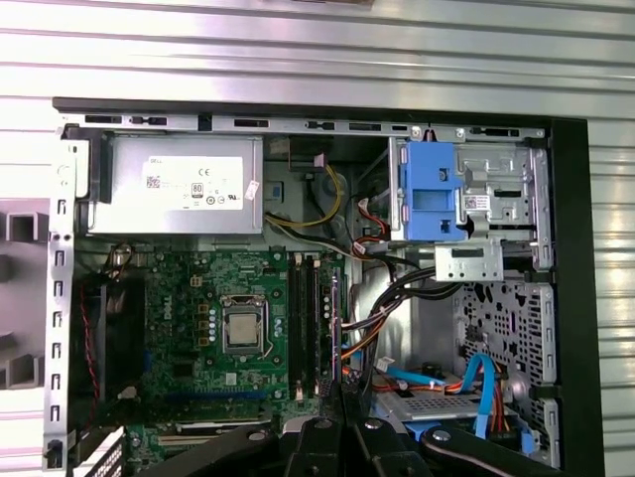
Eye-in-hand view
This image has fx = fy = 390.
**the depth at the surface at <632, 198> (cm)?**
52.4

**What's the range from the camera to the surface at <35, 56> (cm)?**
45.1

**I'd like the distance from the camera to the surface at <378, 367>. [cm]**
43.5

